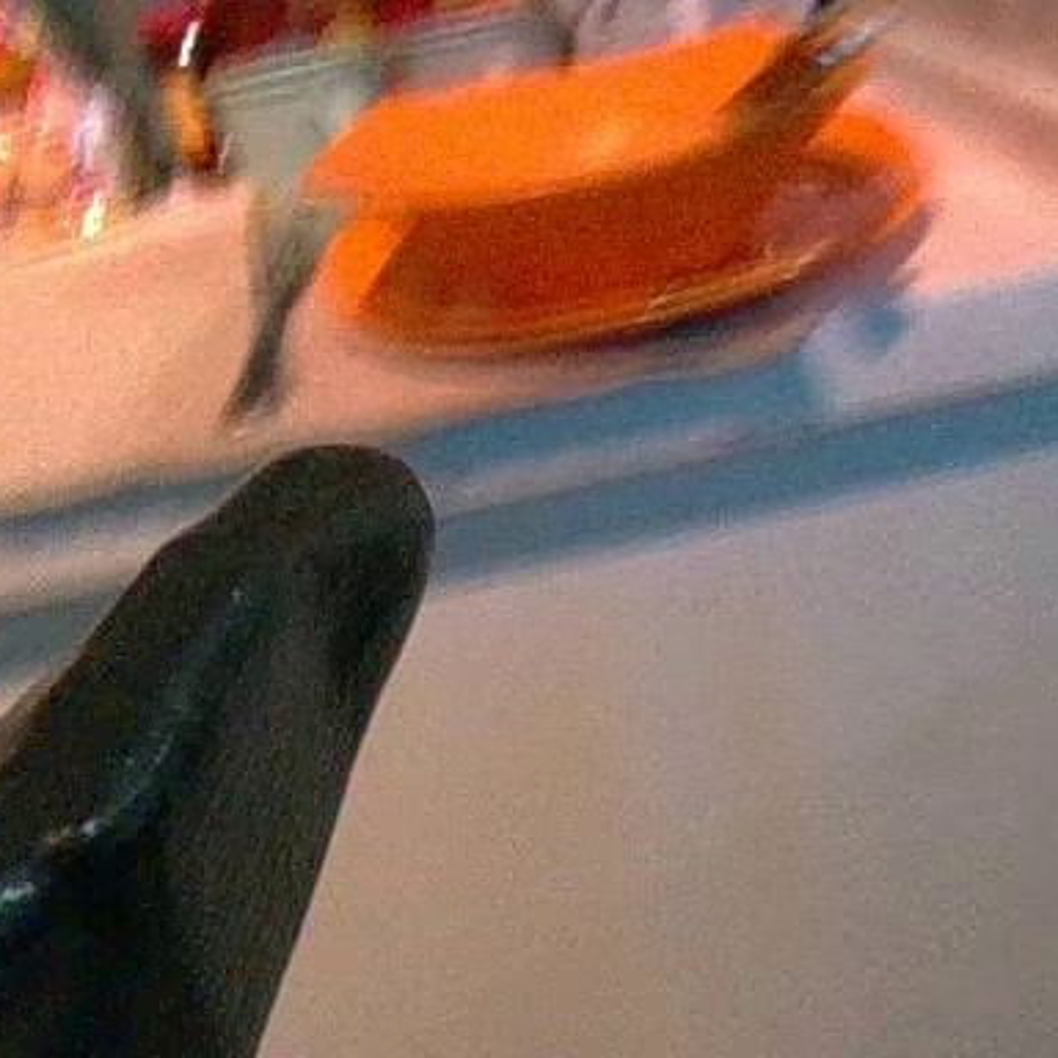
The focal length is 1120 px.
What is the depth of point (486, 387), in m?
0.301
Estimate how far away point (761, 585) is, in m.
0.349
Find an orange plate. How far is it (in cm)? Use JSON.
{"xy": [590, 265], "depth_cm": 30.2}
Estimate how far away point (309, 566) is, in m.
0.077
